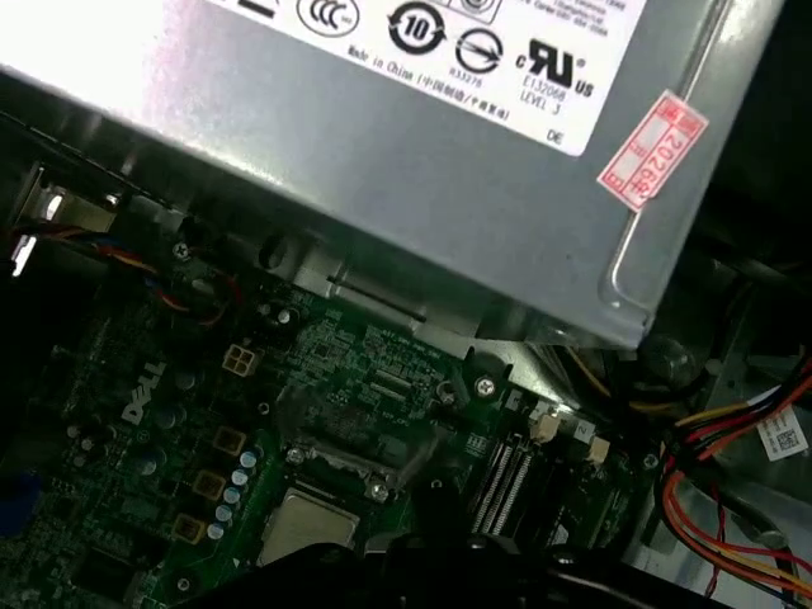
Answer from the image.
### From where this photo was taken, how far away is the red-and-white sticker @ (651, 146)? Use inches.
Approximately 2.5 inches.

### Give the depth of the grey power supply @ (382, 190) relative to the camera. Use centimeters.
Approximately 6.2 centimeters.

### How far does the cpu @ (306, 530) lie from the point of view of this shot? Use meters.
Approximately 0.192 meters.

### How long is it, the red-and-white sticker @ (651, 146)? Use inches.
Approximately 0.6 inches.

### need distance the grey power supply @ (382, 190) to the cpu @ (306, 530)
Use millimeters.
Approximately 168 millimeters.

